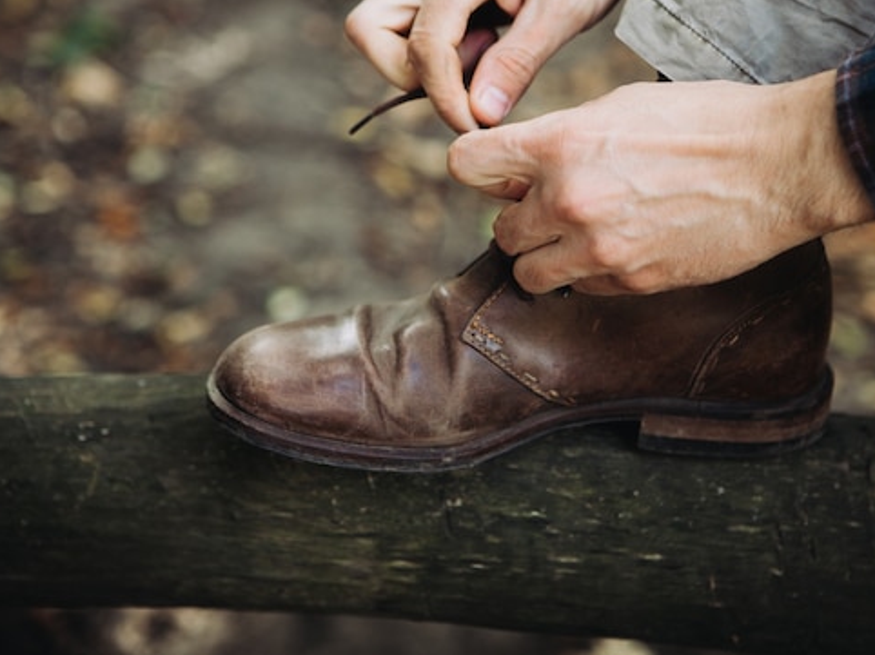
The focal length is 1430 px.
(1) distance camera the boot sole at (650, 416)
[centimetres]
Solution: 68.8 centimetres.
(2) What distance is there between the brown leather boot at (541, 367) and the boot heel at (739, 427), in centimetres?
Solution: 10.1 centimetres.
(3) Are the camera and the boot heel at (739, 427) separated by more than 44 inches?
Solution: No.
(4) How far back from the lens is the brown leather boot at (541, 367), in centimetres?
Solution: 67.7 centimetres.
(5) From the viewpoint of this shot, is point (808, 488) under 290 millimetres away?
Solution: No.
